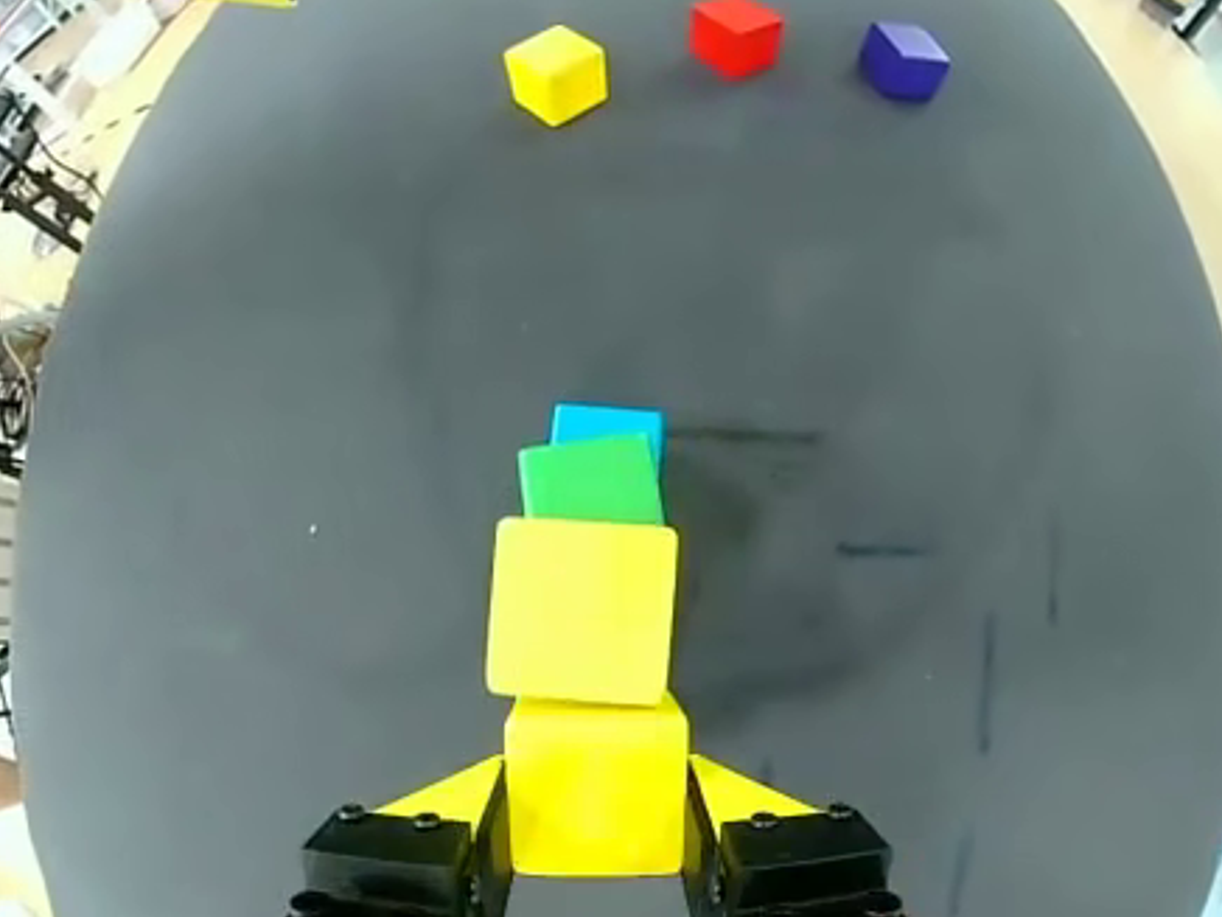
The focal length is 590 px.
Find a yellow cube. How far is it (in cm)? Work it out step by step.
Position in the image: (584, 590)
Edges: (490, 604), (672, 617)
Span in the image = √((672 − 490)² + (617 − 604)²) = 182 px
Actual span ≈ 3.0 cm
Distance from the camera = focal length × actual span / span in the image = 590 × 3.0 / 182 = 9.7 cm
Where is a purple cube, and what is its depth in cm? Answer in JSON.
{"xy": [895, 79], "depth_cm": 19.0}
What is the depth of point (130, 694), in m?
0.188
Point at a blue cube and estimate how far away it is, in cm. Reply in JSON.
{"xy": [578, 422], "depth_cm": 16.0}
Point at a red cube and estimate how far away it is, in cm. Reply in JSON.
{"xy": [727, 49], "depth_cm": 18.8}
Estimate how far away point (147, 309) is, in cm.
20.4
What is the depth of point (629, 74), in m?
0.204
